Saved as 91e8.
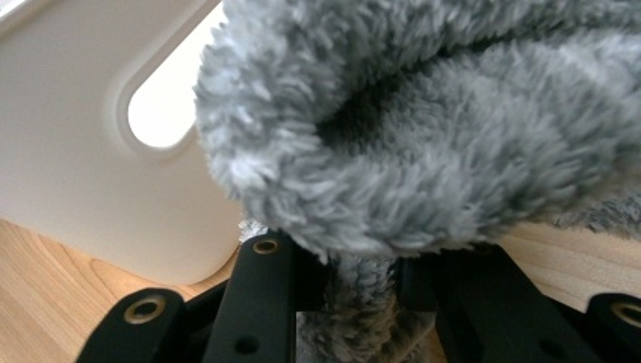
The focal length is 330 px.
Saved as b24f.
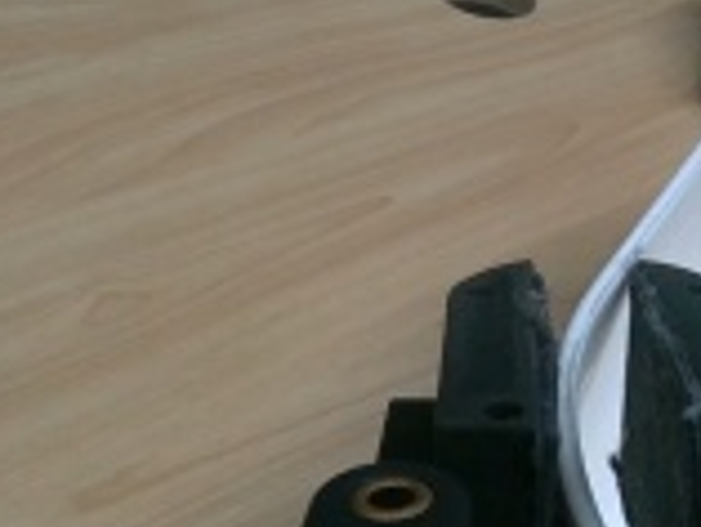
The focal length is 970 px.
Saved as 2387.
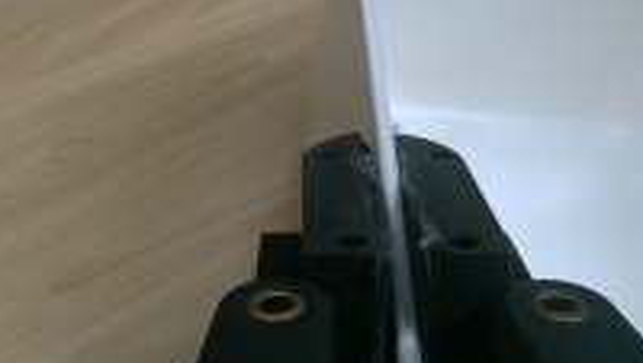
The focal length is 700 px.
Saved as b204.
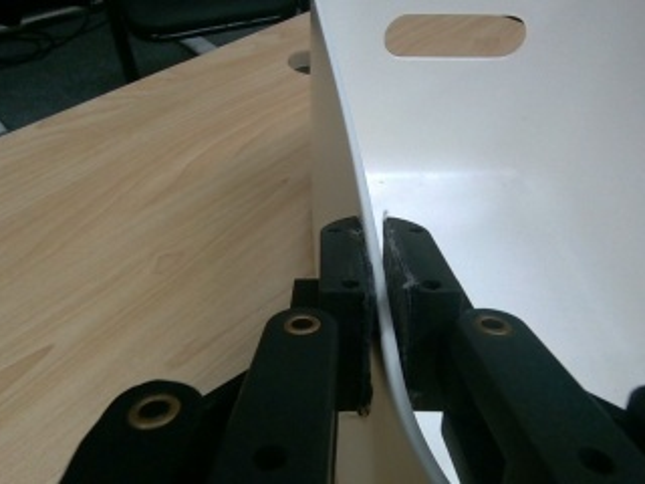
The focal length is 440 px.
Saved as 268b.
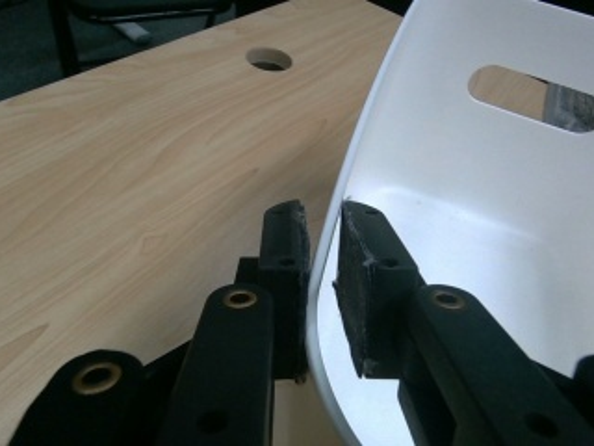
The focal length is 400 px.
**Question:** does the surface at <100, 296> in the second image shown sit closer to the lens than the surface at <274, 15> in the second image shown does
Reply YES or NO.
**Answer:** YES

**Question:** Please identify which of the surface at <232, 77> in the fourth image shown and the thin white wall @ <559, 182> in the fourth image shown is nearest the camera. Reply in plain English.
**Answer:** It's the thin white wall @ <559, 182> in the fourth image shown.

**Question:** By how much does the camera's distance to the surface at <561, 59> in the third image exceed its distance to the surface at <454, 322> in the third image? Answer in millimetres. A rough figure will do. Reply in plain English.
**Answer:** by 215 mm

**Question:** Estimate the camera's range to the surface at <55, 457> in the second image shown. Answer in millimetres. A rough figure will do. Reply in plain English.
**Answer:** 256 mm, roughly.

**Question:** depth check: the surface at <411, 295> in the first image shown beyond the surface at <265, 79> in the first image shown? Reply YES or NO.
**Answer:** YES

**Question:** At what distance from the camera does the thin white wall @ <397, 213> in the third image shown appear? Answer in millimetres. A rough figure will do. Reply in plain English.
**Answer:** Somewhere near 90 mm.

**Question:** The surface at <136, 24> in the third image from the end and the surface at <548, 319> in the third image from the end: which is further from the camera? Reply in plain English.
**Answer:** I'd go with the surface at <136, 24> in the third image from the end.

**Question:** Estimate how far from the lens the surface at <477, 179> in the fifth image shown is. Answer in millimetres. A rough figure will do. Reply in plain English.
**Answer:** Looks like 269 mm.

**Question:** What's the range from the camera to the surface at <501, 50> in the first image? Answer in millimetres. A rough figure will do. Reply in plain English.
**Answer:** I'd estimate 59 mm.

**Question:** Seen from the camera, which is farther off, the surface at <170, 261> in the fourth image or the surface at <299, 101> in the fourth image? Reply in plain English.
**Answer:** The surface at <299, 101> in the fourth image is further.

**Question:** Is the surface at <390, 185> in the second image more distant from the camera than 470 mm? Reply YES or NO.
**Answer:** NO

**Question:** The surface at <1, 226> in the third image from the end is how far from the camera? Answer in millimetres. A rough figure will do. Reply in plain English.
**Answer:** Depth: 253 mm.

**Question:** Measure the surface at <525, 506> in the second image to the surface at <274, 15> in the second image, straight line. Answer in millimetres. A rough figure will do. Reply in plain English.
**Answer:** About 382 mm apart.

